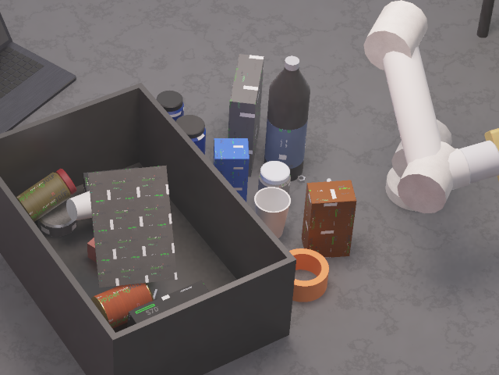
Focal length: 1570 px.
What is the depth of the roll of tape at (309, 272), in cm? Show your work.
True size ≈ 11.0 cm
Opposite edges: (308, 249), (311, 300)
Apparent size = sqrt((311 - 308)^2 + (300 - 249)^2) = 51 px
Distance from the camera = focal length * true size / apparent size = 1570 * 11.0 / 51 = 338.6 cm
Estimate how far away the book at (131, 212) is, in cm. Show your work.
True size ≈ 22.7 cm
Opposite edges: (127, 169), (138, 283)
Apparent size = sqrt((138 - 127)^2 + (283 - 169)^2) = 115 px
Distance from the camera = focal length * true size / apparent size = 1570 * 22.7 / 115 = 309.9 cm
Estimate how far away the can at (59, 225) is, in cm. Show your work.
True size ≈ 6.0 cm
Opposite edges: (50, 211), (66, 234)
Apparent size = sqrt((66 - 50)^2 + (234 - 211)^2) = 28 px
Distance from the camera = focal length * true size / apparent size = 1570 * 6.0 / 28 = 336.4 cm
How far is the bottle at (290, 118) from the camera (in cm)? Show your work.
True size ≈ 8.5 cm
Opposite edges: (267, 117), (307, 120)
Apparent size = sqrt((307 - 267)^2 + (120 - 117)^2) = 40 px
Distance from the camera = focal length * true size / apparent size = 1570 * 8.5 / 40 = 333.6 cm
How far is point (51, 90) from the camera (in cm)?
365.2
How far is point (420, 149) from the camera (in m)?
3.130
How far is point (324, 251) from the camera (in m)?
3.307
